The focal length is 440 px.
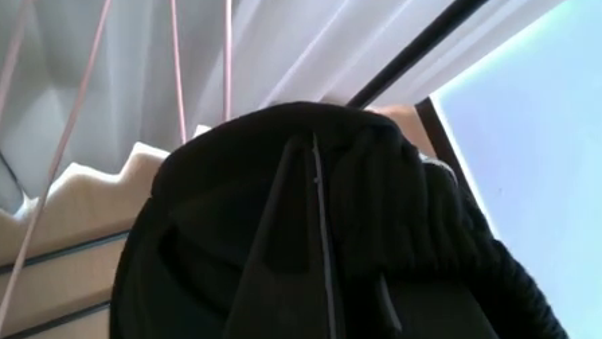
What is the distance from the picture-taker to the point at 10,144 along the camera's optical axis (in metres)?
0.85

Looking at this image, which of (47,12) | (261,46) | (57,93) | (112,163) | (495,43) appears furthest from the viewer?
(495,43)

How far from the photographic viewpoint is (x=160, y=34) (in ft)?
2.68

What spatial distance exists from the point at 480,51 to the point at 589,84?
1.103ft

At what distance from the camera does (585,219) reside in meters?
1.34

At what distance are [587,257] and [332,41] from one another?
3.419 feet

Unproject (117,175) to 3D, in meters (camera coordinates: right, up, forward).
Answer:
(-0.527, -0.016, 1.276)

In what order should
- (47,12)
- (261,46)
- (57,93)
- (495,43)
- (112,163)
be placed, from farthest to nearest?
1. (495,43)
2. (112,163)
3. (261,46)
4. (57,93)
5. (47,12)

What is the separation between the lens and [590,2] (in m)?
1.17

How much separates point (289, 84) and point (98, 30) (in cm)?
57.7

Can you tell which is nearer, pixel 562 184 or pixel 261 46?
pixel 261 46

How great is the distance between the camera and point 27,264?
1112 mm

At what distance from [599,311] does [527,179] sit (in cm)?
45.2

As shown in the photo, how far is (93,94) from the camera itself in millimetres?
849

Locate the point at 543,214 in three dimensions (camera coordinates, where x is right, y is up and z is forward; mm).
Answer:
(796, -146, 1454)

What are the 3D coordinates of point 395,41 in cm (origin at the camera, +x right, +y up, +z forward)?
(24.7, 33.6, 114.6)

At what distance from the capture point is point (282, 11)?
0.88 meters

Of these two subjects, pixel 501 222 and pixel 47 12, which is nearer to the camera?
pixel 47 12

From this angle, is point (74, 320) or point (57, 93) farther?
point (74, 320)

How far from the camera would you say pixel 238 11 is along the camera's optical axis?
2.746 ft

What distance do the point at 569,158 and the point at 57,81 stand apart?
136.5 cm

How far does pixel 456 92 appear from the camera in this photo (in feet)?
5.36

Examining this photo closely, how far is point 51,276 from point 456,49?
4.281ft
